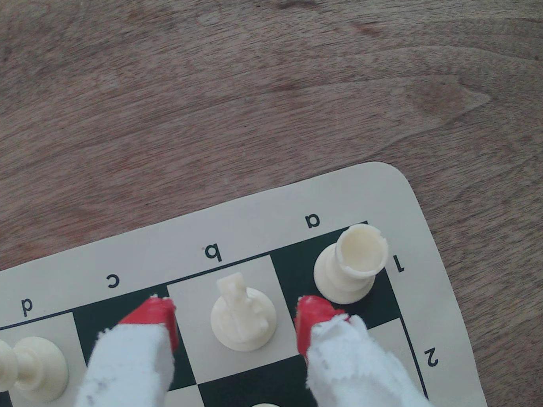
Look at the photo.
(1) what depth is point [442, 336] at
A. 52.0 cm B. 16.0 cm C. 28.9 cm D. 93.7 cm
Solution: B
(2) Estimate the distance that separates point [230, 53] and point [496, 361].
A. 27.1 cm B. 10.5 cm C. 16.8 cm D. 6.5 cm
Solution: C
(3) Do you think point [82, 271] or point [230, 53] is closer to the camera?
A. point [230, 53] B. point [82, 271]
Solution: B
